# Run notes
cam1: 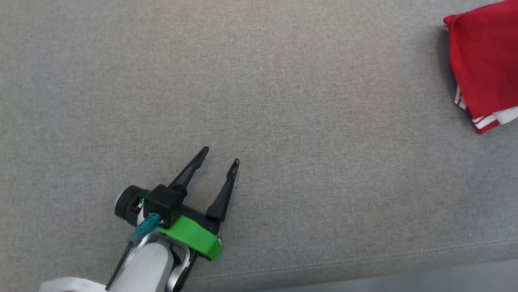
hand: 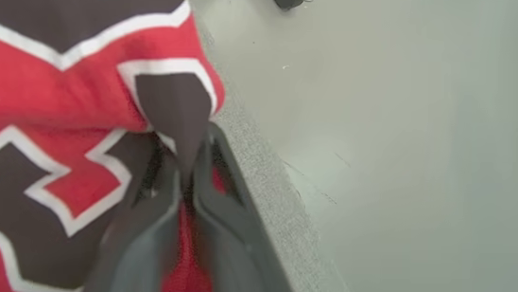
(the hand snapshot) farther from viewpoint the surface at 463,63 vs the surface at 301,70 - The surface at 463,63
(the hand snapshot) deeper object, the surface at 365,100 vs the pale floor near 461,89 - The pale floor near 461,89
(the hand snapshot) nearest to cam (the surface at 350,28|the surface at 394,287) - The surface at 394,287
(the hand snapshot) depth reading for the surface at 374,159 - 0.96 meters
